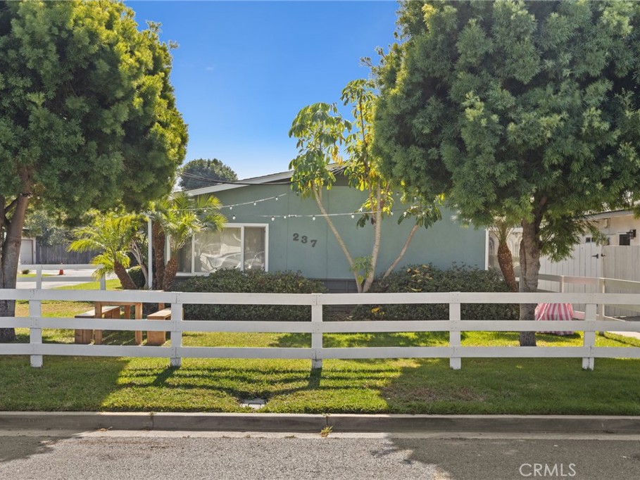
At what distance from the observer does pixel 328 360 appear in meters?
6.94

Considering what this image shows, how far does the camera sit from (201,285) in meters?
10.7

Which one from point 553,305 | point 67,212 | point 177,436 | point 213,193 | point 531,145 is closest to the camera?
point 177,436

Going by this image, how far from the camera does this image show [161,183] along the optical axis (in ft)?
26.1

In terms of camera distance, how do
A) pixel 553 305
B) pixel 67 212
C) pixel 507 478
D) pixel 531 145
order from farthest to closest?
pixel 553 305 > pixel 67 212 > pixel 531 145 > pixel 507 478

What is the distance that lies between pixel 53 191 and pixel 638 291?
36.6ft

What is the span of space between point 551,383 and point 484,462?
2224mm

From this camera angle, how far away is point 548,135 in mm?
5533

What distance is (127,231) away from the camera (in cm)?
1217

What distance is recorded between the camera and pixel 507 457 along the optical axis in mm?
4296

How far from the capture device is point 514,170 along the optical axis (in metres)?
5.91

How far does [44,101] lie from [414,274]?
26.9ft

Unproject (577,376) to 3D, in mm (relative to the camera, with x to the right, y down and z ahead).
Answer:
(3357, 1786, 6208)

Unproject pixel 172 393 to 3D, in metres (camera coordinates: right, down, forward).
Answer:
(-1.69, 1.77, 5.36)

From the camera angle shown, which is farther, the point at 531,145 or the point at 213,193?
the point at 213,193

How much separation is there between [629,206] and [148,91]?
25.1 feet

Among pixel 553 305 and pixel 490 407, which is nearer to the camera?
pixel 490 407

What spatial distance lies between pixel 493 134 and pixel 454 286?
18.2ft

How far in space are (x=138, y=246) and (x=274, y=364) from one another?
28.7 feet

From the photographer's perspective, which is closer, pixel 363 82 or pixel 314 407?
pixel 314 407

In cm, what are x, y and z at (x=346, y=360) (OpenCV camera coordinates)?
(39, 179, 703)

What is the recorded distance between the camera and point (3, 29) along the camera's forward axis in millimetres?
6671

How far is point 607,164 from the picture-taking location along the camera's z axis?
19.2ft
